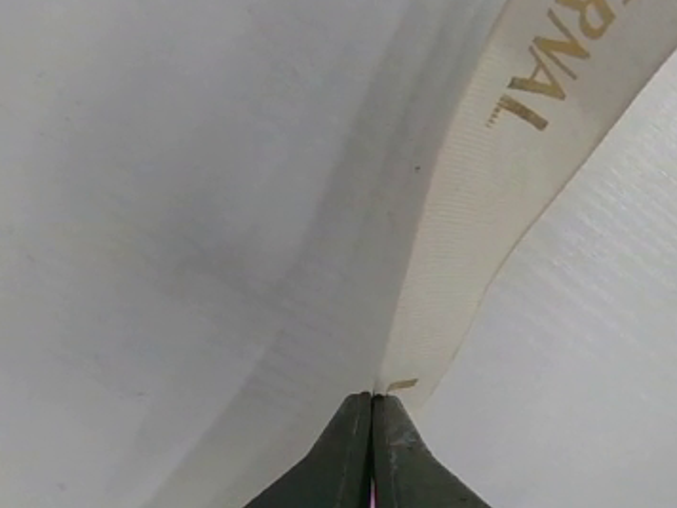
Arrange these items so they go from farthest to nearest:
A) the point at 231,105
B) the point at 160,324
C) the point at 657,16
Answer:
the point at 160,324 → the point at 231,105 → the point at 657,16

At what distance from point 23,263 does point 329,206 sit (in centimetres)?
7.3

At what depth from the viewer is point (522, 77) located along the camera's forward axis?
131 millimetres

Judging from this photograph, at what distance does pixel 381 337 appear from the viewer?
164mm

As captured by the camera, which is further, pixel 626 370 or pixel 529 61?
pixel 626 370

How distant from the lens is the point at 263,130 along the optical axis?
0.485ft

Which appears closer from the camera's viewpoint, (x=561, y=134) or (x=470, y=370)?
(x=561, y=134)

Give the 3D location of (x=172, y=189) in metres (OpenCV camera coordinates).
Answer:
(-0.034, -0.013, 0.157)

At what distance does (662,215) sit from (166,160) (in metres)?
0.099

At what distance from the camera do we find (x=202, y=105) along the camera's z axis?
148mm

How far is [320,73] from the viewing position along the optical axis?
141 mm

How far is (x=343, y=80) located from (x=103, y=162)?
0.174 ft

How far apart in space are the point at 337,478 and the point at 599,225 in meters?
0.080

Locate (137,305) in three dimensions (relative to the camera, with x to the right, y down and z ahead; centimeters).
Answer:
(-4.5, 1.2, 17.1)

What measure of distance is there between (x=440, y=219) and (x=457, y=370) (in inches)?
1.47

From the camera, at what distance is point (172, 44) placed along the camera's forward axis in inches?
5.66

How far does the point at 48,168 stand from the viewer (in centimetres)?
16.0

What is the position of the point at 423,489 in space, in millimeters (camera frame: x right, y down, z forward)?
(11, 29, 91)

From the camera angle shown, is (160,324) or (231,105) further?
(160,324)

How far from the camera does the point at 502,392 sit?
16.6 cm

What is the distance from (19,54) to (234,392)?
0.084 m

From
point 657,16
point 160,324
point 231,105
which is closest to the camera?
point 657,16

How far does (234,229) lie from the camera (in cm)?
15.8
